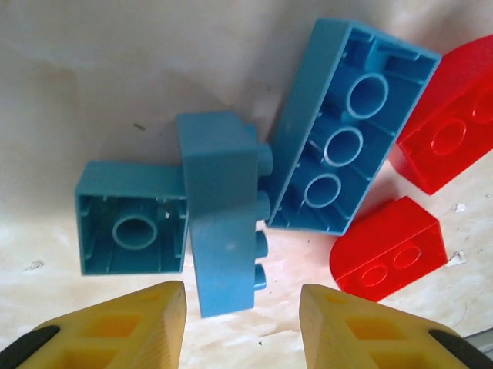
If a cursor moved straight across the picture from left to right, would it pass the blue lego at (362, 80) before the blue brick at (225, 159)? no
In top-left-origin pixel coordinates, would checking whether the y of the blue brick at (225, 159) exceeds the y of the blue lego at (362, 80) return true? yes
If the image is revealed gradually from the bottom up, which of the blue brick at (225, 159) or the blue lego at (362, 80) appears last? the blue lego
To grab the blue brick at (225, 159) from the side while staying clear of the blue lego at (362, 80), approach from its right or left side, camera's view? left
